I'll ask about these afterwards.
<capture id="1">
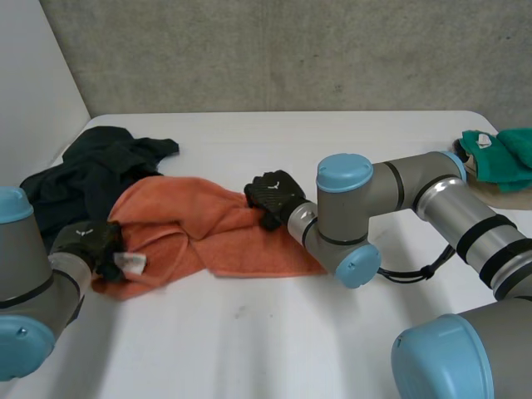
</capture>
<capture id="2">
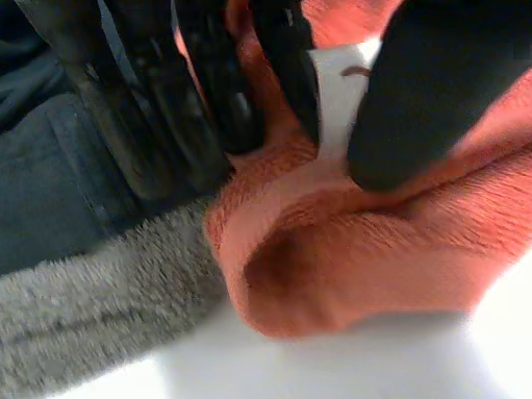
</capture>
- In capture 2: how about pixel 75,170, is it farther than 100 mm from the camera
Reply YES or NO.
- YES
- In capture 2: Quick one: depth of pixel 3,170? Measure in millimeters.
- Pixel 3,170 sits about 151 mm away.
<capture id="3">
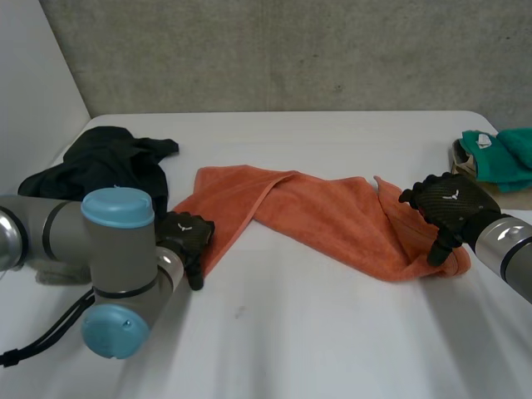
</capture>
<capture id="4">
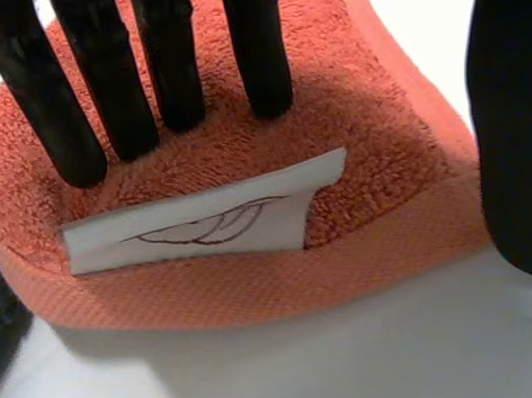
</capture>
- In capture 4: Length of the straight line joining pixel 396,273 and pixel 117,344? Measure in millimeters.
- Just about 70 mm.
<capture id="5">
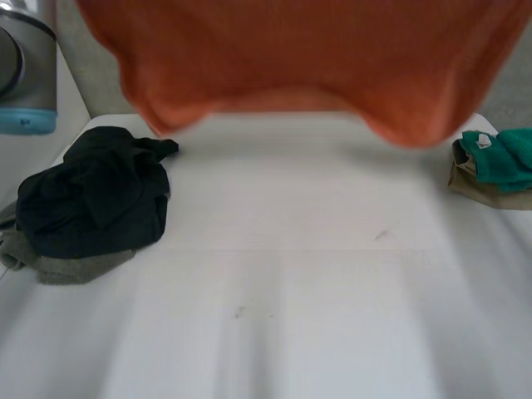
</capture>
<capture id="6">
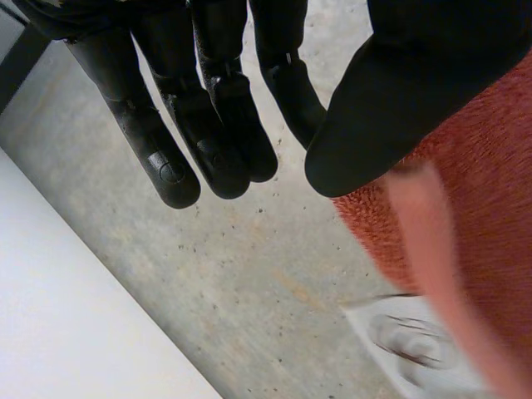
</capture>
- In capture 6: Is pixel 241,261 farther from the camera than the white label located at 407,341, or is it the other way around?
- It would be pixel 241,261.
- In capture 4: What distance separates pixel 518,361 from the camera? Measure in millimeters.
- Its depth is about 87 mm.
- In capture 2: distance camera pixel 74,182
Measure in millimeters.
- The depth is 152 mm.
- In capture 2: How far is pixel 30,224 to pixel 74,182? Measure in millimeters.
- ~22 mm
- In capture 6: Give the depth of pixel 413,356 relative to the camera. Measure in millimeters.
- Estimated at 446 mm.
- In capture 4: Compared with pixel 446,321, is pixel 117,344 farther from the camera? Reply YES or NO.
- YES
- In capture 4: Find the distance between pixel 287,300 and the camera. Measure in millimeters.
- Close to 107 mm.
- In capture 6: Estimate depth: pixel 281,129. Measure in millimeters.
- It's 532 mm away.
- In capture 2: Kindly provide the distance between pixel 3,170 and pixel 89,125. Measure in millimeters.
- Around 35 mm, point to point.
